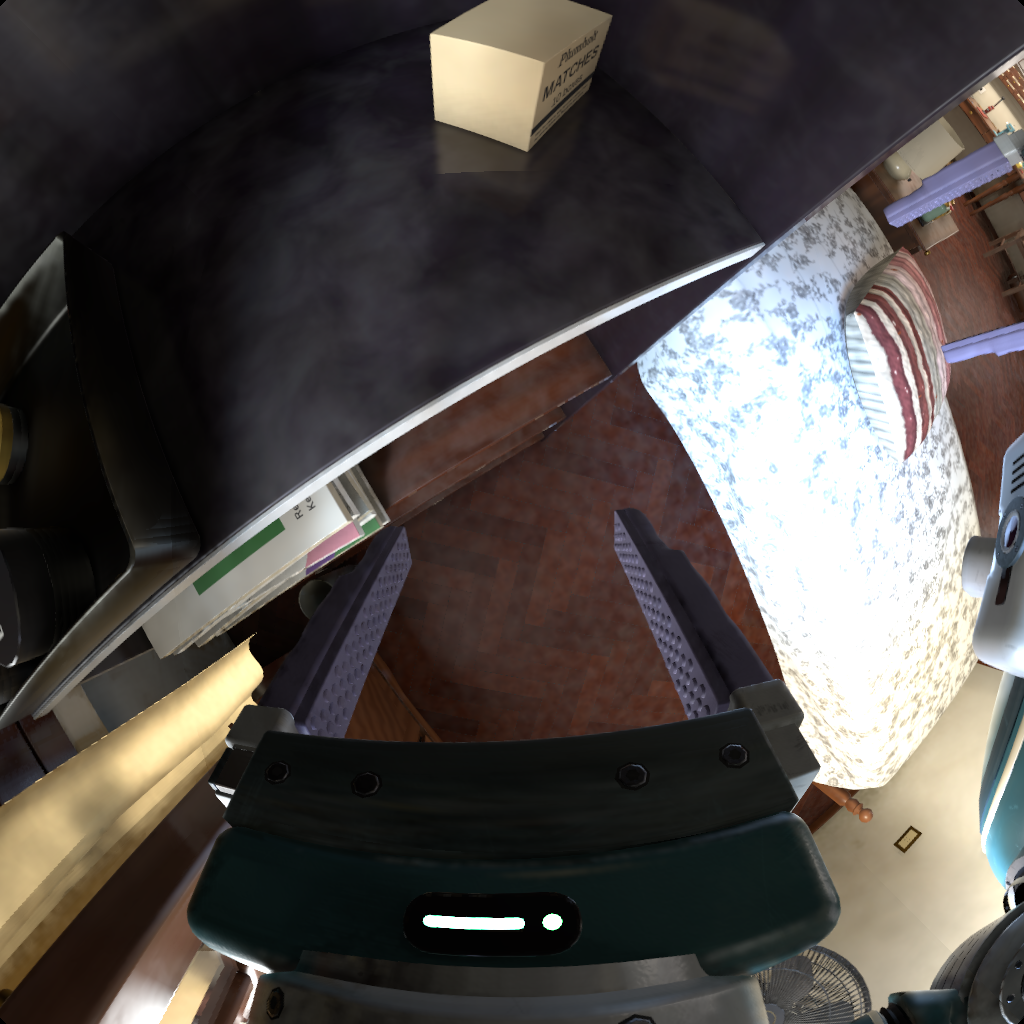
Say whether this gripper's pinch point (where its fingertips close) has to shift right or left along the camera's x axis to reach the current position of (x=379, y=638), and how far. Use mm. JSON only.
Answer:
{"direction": "left", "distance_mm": 40}

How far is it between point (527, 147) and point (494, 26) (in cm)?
8.7

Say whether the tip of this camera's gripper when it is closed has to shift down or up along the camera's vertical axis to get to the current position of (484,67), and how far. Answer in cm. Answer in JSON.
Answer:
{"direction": "up", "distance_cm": 25.2}

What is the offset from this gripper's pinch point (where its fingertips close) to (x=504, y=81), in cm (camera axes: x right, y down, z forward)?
(-0.4, -24.6, -1.3)

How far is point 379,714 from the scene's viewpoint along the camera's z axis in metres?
0.936

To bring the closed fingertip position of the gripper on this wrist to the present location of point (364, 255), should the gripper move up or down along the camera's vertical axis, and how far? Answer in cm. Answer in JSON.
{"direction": "up", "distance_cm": 15.2}

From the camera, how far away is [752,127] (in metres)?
0.163

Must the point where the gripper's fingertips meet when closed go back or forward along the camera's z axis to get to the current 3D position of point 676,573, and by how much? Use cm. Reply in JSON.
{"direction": "back", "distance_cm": 5.4}

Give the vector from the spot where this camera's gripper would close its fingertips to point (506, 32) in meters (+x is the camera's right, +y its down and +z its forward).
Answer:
(-0.002, -0.271, -0.036)

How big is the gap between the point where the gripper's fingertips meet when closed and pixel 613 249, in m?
0.178

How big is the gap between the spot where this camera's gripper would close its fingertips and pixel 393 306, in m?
0.138

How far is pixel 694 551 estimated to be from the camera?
4.268 ft

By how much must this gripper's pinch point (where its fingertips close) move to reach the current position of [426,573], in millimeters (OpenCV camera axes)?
(-246, 167, 1059)

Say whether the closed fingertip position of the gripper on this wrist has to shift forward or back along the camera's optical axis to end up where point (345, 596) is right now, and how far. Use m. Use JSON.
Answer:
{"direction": "back", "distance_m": 0.050}

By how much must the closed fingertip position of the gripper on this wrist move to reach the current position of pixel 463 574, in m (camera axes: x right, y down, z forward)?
(-0.139, 0.170, 1.069)

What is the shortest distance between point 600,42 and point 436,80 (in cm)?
11.4

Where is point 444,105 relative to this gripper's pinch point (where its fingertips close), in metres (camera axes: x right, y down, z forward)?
(-0.042, -0.266, 0.018)

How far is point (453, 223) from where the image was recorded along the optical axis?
0.206 meters

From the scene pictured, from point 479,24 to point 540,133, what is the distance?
8.7 centimetres

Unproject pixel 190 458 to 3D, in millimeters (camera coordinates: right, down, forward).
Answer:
(-180, -30, 195)
